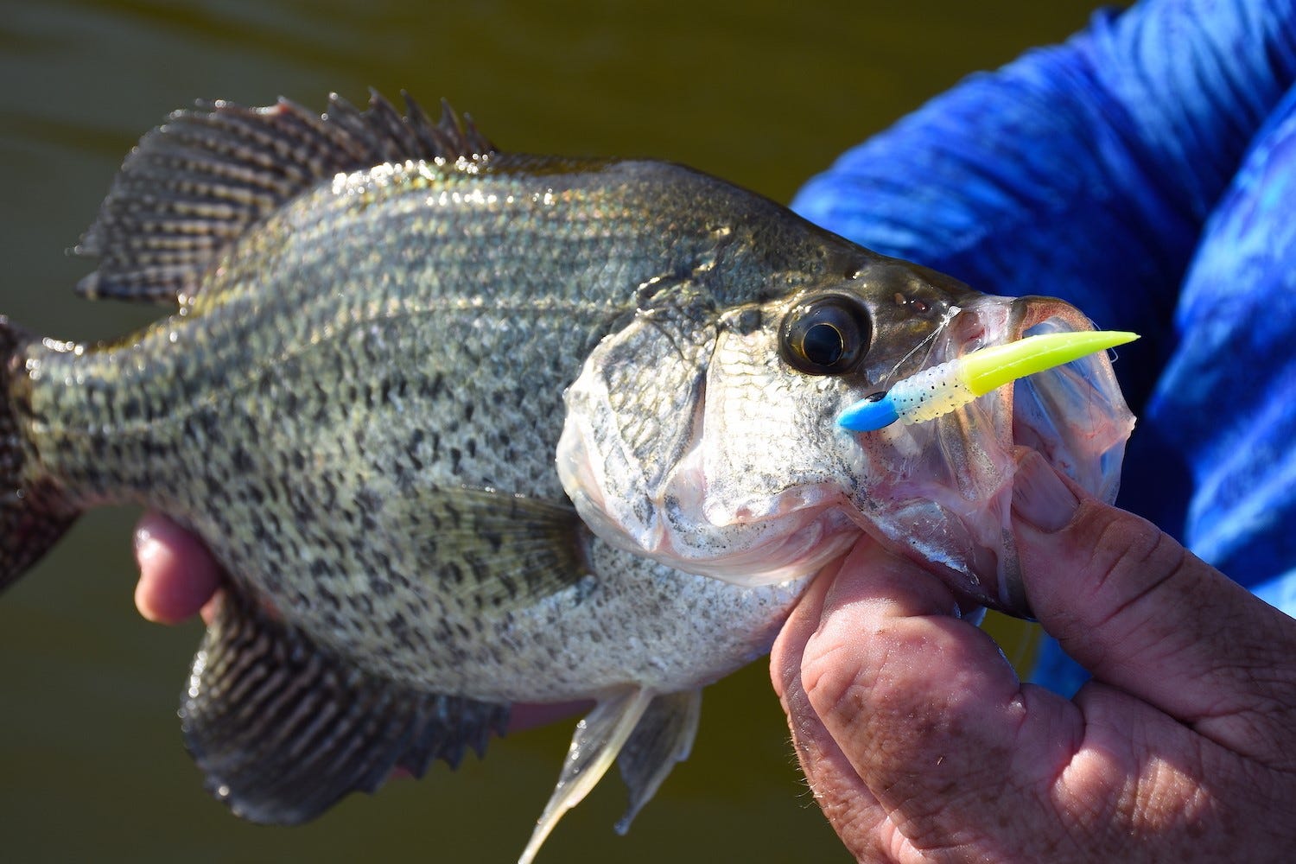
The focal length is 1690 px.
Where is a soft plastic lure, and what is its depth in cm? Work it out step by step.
Position in the image: (975, 378)
Endpoints: (837, 422), (1135, 333)
Span in pixels = √((1135 - 837)² + (422 - 333)²) = 311 px
Real span ≈ 4.8 cm
Depth = focal length × real span / span in pixels = 1690 × 4.8 / 311 = 26.1 cm
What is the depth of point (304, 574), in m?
0.363
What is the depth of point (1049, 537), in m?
0.266
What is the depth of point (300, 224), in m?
0.364
